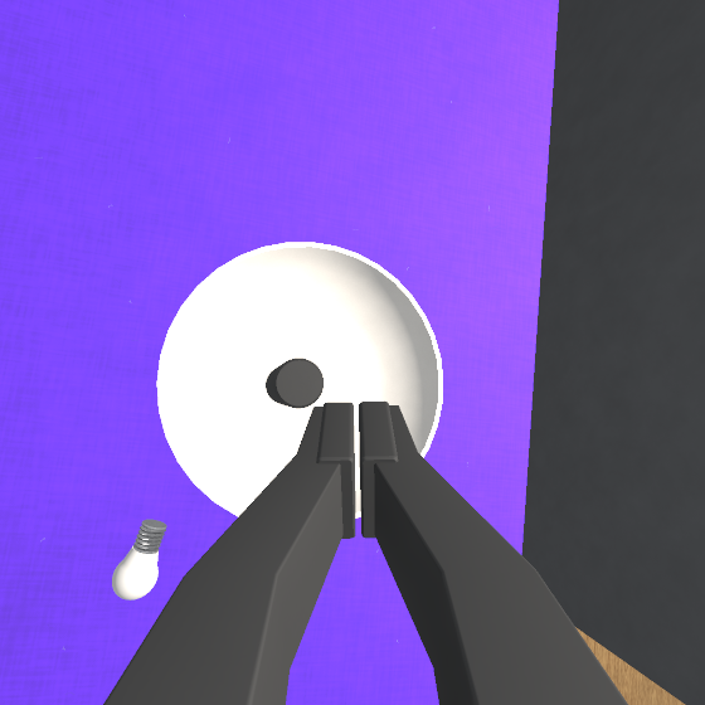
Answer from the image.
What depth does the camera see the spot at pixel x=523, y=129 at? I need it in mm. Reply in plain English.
About 339 mm from the camera.
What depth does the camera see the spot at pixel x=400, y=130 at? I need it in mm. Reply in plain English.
About 310 mm from the camera.
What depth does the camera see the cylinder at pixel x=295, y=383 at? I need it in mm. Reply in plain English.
About 199 mm from the camera.
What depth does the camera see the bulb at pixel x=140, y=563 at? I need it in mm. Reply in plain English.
About 224 mm from the camera.
